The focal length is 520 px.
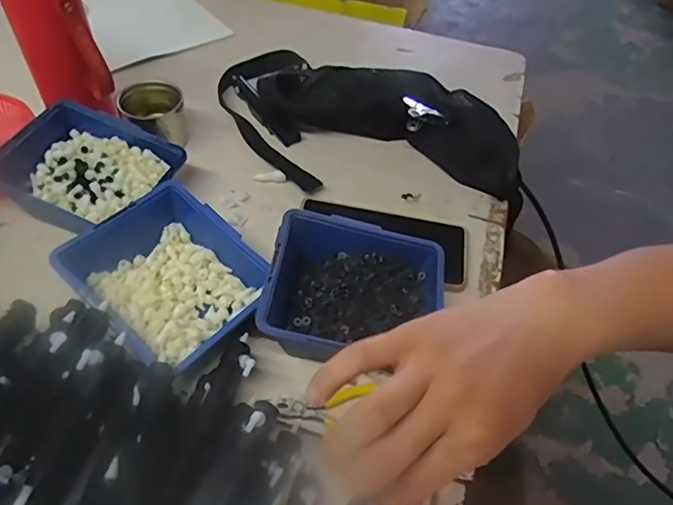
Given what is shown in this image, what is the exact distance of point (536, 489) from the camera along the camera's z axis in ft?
3.534

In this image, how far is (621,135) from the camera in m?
1.632

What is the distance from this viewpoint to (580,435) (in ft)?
3.665

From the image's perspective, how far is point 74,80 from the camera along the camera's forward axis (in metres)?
0.501

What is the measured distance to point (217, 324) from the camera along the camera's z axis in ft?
1.384

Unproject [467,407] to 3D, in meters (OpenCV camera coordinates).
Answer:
(0.055, 0.066, 0.220)

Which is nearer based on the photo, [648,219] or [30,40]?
[30,40]

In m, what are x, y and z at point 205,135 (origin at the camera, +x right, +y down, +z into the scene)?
(-0.144, -0.129, 0.571)

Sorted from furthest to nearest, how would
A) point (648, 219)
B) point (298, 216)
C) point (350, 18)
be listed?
point (648, 219) → point (350, 18) → point (298, 216)

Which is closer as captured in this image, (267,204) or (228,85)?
(267,204)

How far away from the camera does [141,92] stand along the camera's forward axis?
53.4cm

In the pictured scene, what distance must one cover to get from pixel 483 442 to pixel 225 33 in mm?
618

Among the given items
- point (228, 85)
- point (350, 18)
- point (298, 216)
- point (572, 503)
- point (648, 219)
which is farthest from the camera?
point (648, 219)

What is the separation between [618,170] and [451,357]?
1.623 m

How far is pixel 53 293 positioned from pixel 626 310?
0.404 metres

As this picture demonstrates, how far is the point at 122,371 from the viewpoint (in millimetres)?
340

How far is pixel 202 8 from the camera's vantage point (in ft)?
2.350

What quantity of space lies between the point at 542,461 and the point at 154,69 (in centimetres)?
104.0

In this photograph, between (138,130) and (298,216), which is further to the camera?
(138,130)

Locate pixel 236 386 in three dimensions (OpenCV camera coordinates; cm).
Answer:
(-7.7, 10.4, 40.0)

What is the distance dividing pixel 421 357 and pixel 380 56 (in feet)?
1.906

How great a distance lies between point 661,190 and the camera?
5.170 ft

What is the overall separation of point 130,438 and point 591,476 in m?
1.048
